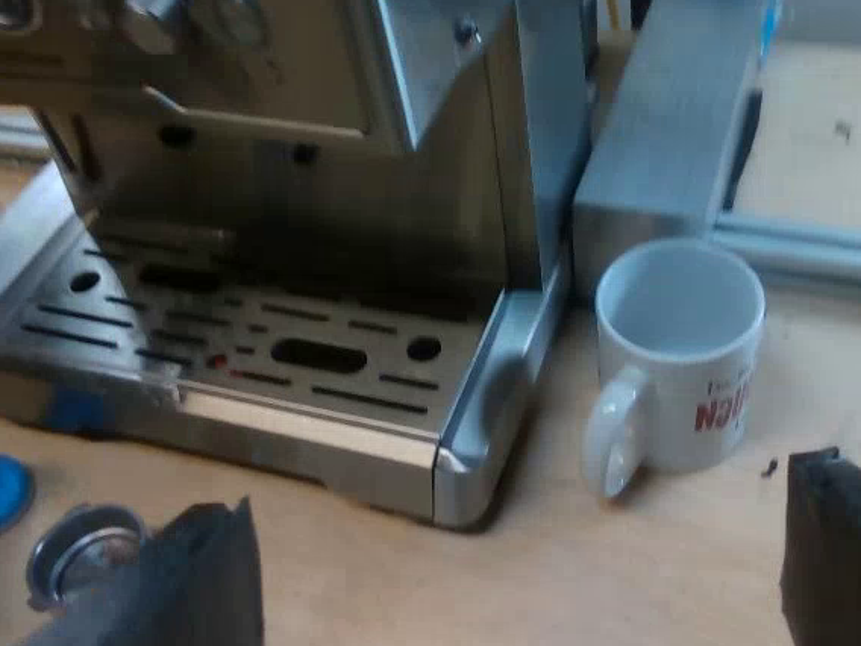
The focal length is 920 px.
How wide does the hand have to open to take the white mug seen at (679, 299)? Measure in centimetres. Roughly 7.4 centimetres
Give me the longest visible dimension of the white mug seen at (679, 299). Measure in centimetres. Roughly 12.2 centimetres
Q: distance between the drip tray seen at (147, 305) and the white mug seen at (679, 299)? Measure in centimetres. Roughly 30.6 centimetres
